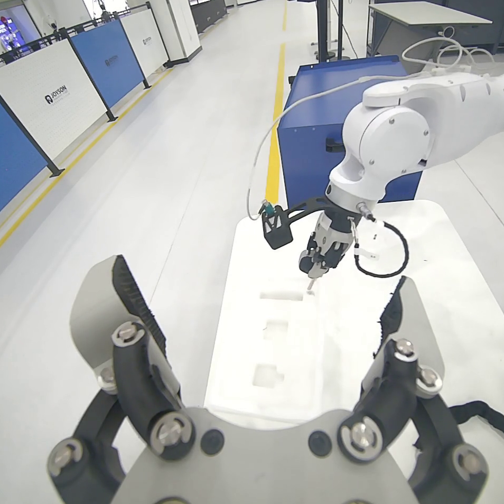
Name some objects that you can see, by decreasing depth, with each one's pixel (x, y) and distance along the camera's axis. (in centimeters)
white partition panel: [140, 28]; 405.7 cm
blue partition panel: [105, 50]; 333.0 cm
white folding table: [409, 22]; 163.0 cm
blue metal cabinet: [304, 133]; 68.7 cm

